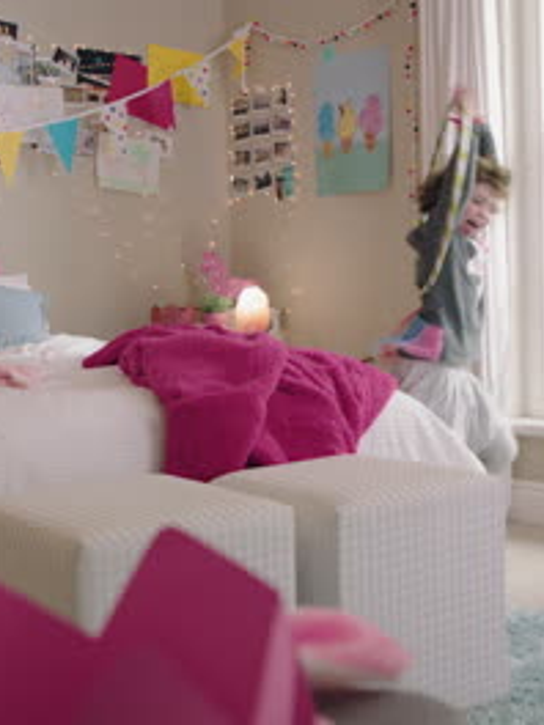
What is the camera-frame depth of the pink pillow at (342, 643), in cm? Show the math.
Edge pixels: (296, 652), (408, 655)
Real size across the line of sight ≈ 5.5 cm
Size in the image = √((408 − 296)² + (655 − 652)²) = 112 px
Focal length ≈ 1110 px
Depth = focal length × real size / size in the image = 1110 × 5.5 / 112 = 54.5 cm
